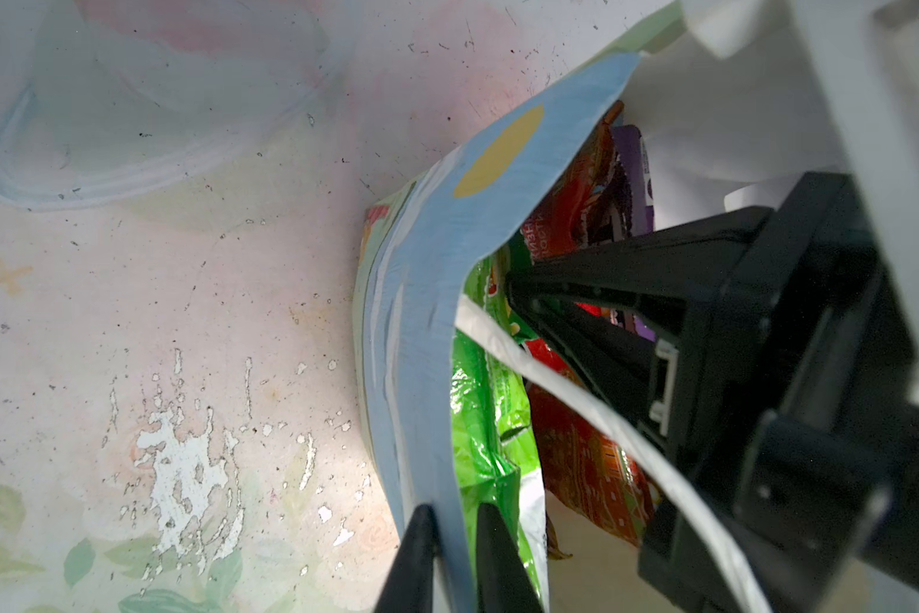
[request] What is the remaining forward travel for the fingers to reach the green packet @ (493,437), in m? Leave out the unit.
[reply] 0.035
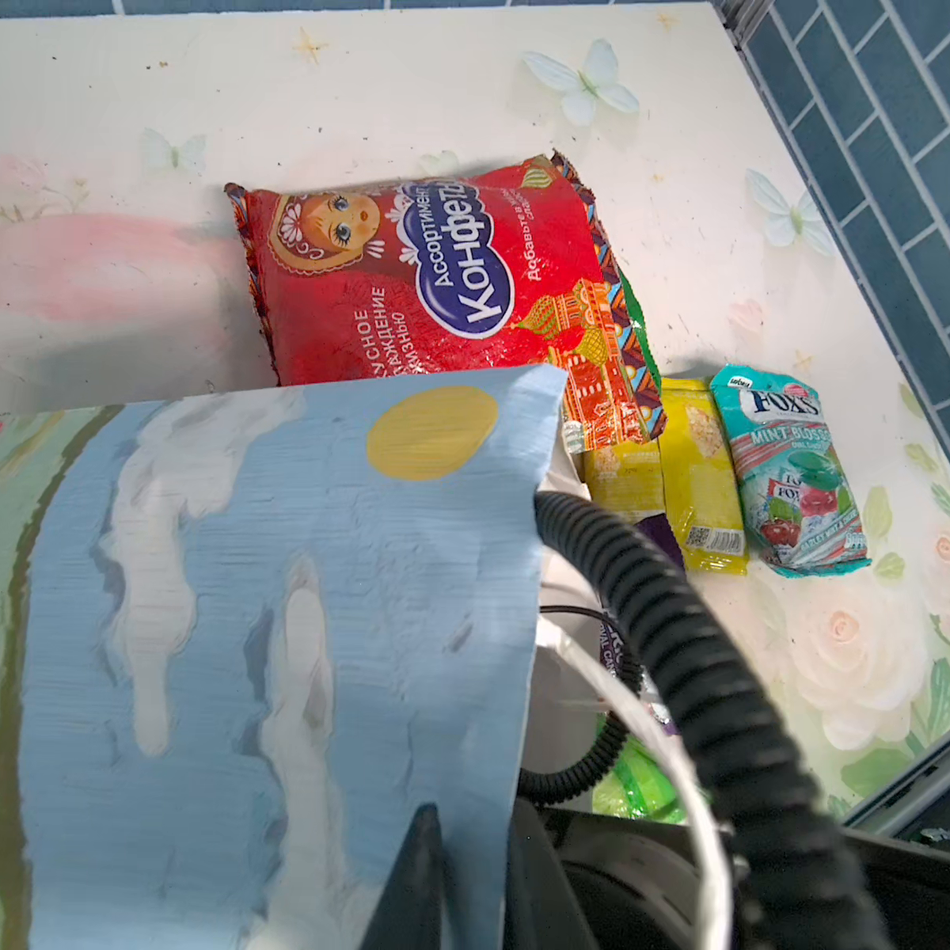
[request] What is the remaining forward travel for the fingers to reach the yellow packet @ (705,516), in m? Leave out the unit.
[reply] 0.275
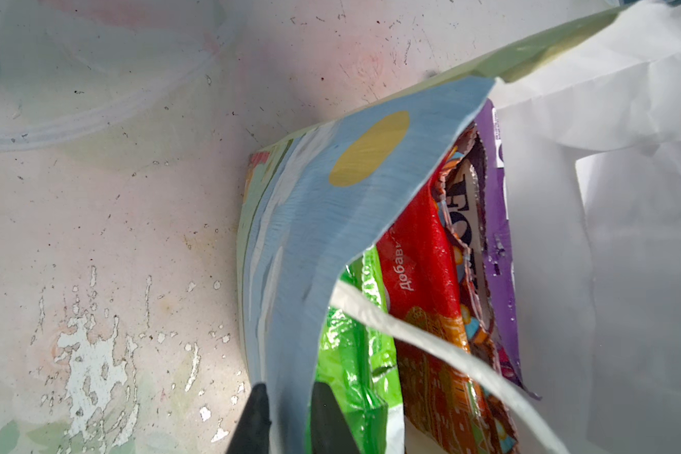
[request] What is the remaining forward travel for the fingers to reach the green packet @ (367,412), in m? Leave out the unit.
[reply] 0.030
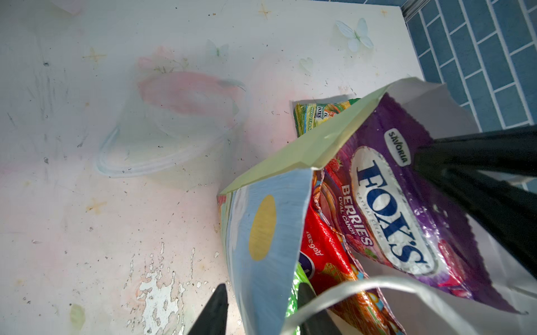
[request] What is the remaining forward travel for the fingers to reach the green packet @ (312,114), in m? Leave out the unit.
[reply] 0.298
